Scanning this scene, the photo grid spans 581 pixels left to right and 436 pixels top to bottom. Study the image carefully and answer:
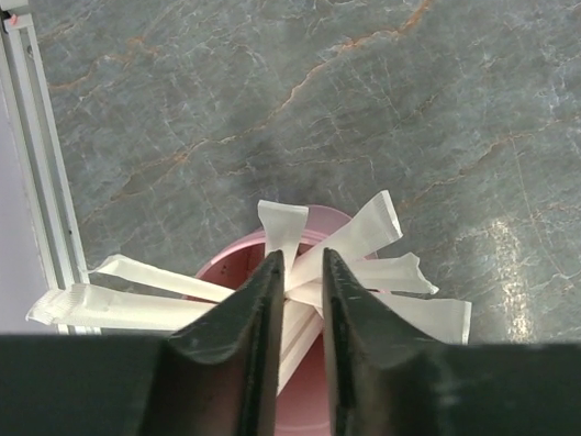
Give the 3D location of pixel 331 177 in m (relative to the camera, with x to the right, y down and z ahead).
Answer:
(0.032, -0.032, 0.341)

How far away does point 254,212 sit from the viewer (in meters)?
0.352

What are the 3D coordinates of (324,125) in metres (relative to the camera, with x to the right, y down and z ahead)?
(0.027, -0.073, 0.338)

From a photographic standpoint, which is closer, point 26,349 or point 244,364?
point 26,349

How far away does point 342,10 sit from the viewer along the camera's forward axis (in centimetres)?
32.7

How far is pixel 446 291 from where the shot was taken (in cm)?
33.9

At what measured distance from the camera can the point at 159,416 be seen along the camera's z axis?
40mm

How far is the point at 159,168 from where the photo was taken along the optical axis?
1.178 ft

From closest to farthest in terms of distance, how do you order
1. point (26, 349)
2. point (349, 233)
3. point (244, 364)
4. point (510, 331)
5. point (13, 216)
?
1. point (26, 349)
2. point (244, 364)
3. point (349, 233)
4. point (510, 331)
5. point (13, 216)

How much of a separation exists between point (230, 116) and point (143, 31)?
0.101 metres

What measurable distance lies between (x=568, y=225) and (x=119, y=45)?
386mm

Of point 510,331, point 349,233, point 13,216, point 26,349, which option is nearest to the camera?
point 26,349

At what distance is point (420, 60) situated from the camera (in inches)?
12.74

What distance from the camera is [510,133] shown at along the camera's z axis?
32.0cm

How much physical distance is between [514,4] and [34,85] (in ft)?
1.317

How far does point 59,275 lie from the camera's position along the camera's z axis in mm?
413

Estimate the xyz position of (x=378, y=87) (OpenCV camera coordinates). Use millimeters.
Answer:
(68, -102, 329)

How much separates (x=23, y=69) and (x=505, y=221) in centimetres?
42.7

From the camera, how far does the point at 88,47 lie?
357mm

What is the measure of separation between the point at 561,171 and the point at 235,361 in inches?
13.24

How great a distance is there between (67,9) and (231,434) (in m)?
0.397

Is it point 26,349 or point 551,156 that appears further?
point 551,156

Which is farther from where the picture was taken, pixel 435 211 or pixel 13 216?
pixel 13 216
